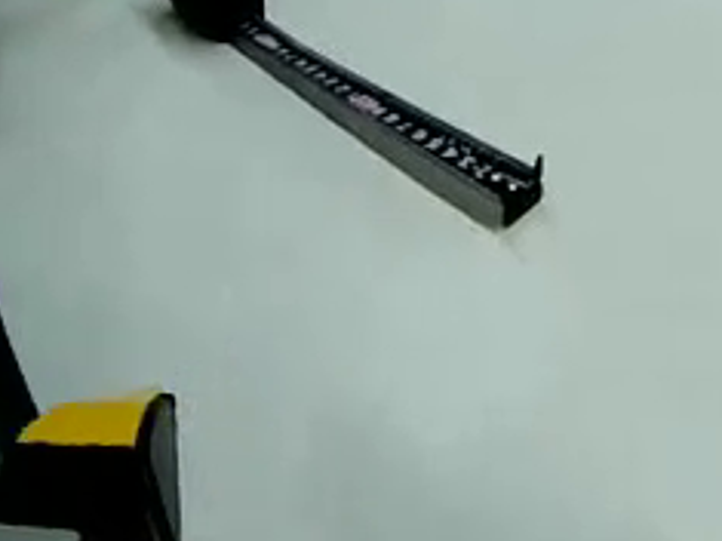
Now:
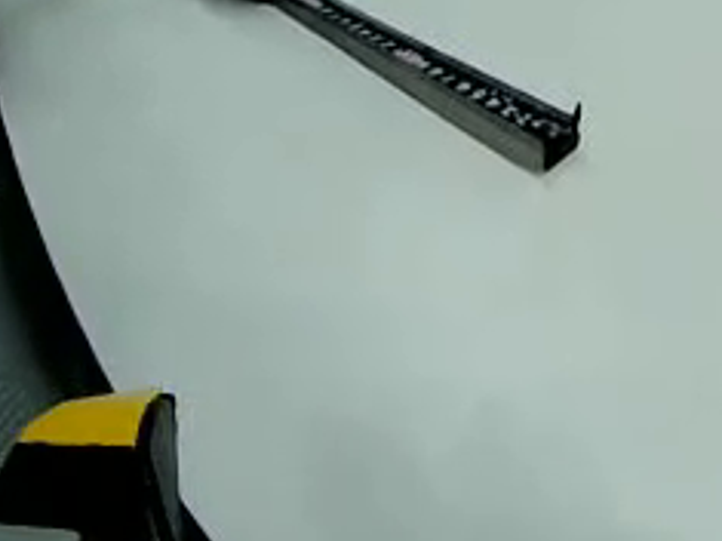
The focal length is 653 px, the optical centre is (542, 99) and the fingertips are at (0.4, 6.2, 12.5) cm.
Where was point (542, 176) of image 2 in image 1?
[501, 233]
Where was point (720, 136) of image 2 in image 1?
[697, 180]
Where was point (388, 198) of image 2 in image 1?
[338, 255]
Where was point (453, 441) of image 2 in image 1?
[422, 482]
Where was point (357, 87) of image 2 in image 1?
[313, 135]
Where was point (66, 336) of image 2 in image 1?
[12, 393]
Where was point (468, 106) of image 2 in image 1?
[425, 156]
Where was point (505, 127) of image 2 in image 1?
[463, 180]
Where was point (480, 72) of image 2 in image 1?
[437, 119]
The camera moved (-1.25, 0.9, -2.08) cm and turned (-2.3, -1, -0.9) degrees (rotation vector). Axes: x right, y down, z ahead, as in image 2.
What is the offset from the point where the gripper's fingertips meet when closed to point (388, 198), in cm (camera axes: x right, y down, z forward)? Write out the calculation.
Same point in image 1: (338, 255)
Lens distortion: too large to triangulate
Estimated depth: about 28.1 cm
Right of the camera: about -6.8 cm
Down from the camera: about 4.4 cm
Offset = (right, down, depth) - fingertips = (-6.8, 4.4, 28.1) - (0.4, 6.2, 12.5) = (-7.2, -1.8, 15.6) cm
Between the fingers? no
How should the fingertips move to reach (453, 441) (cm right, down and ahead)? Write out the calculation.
Same point in image 1: (422, 482)
Lens distortion: too large to triangulate
Estimated depth: about 19.5 cm
Right of the camera: about -3.0 cm
Down from the camera: about 11.4 cm
Offset = (right, down, depth) - fingertips = (-3.0, 11.4, 19.5) - (0.4, 6.2, 12.5) = (-3.4, 5.2, 7.0) cm
Between the fingers? no
